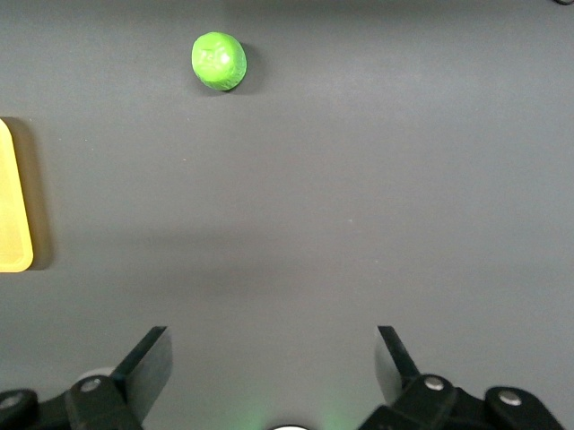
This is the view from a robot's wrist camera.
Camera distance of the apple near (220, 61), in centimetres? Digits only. 46.2
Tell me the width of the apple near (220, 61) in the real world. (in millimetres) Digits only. 81
